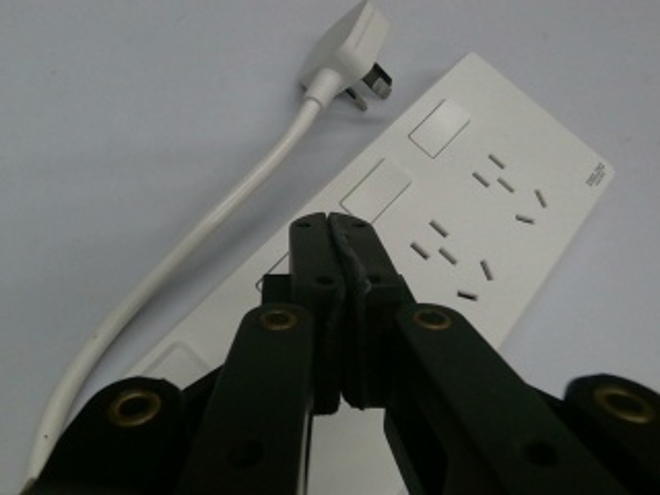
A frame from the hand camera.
> Need depth of the surface at 467,67 from the camera. A rough figure will do.
21 centimetres.
> Checking: how far is the power strip at 479,196 from my camera right now? A rough figure will do.
18 centimetres.
> Determine whether the surface at 306,333 is positioned at a distance of less than 10 centimetres from the camera.
Yes.
> Let me know the depth of the surface at 597,95. A rough figure will do.
26 centimetres.
> If you measured from the camera, how much farther would the surface at 584,283 be than the surface at 366,192? A rough figure will do.
4 centimetres.
